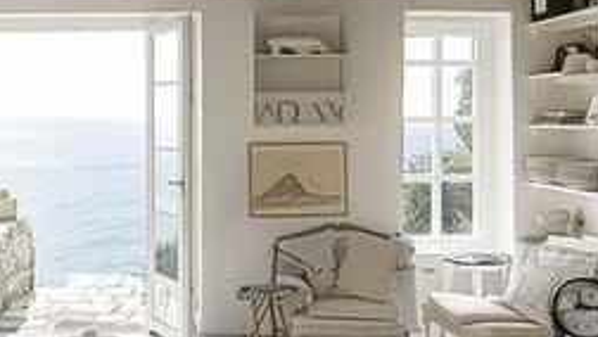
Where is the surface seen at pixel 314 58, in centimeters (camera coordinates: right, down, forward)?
(9, -73, 704)

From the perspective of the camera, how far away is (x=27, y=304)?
8.64 meters

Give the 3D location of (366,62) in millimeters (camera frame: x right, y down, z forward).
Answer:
(437, -703, 7125)

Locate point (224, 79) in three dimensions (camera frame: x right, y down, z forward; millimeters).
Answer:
(-508, -598, 6946)

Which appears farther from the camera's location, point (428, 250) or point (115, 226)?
point (115, 226)

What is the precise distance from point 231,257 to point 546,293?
6.93ft

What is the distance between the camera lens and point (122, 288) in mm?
9755

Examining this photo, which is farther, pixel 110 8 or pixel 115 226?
pixel 115 226

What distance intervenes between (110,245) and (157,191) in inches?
280

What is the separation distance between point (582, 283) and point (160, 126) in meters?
3.05

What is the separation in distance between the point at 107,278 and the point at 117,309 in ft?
7.31

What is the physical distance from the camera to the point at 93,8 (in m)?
6.79

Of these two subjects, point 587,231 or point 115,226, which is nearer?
point 587,231

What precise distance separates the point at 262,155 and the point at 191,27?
0.98m

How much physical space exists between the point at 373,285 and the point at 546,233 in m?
1.41

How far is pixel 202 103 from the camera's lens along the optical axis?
6.91 metres

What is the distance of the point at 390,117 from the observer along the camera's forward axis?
715 centimetres

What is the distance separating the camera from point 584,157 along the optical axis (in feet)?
23.5

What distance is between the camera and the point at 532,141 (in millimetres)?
7337

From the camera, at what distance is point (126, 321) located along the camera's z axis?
25.6 ft

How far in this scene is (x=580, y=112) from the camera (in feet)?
23.6

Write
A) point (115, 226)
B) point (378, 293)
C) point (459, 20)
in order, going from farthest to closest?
point (115, 226) > point (459, 20) > point (378, 293)

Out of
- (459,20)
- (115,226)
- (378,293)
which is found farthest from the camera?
(115,226)
